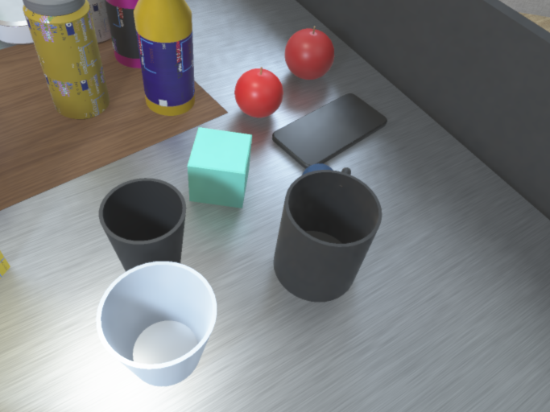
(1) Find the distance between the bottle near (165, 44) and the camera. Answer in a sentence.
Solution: The distance between the lens and the bottle near (165, 44) is 20.6 inches.
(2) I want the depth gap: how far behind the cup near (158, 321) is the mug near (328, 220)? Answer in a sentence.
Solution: The front-to-back separation from the cup near (158, 321) back to the mug near (328, 220) is 2.5 inches.
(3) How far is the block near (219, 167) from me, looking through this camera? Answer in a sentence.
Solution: From the look of it, the block near (219, 167) is 18.7 inches from the camera.
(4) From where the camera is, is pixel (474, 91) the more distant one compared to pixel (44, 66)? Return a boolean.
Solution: True
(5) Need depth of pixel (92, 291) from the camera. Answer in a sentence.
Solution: The distance between the camera and pixel (92, 291) comes out to 17.3 inches.
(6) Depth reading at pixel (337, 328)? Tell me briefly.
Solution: The depth at pixel (337, 328) is 17.4 inches.
